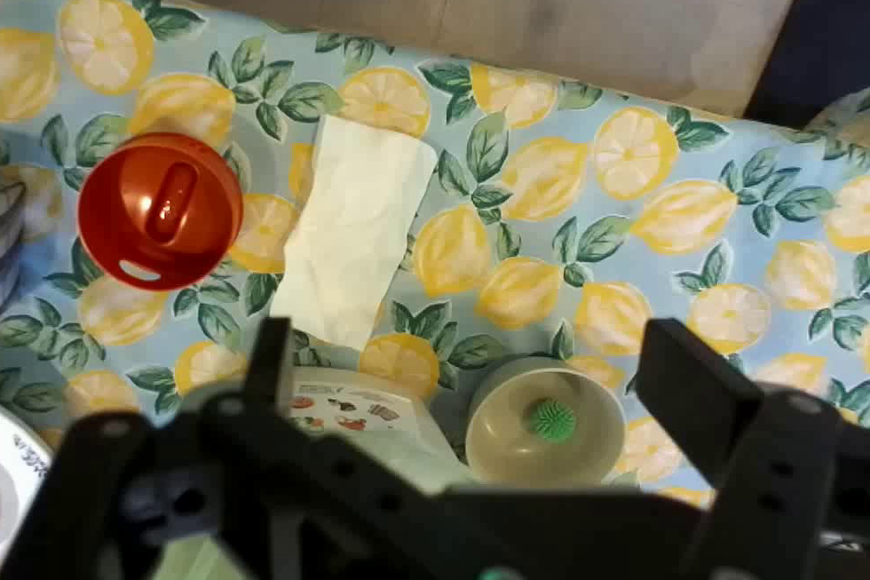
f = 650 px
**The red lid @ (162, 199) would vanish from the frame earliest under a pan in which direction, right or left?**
right

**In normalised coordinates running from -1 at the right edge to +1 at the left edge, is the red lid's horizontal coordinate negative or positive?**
positive

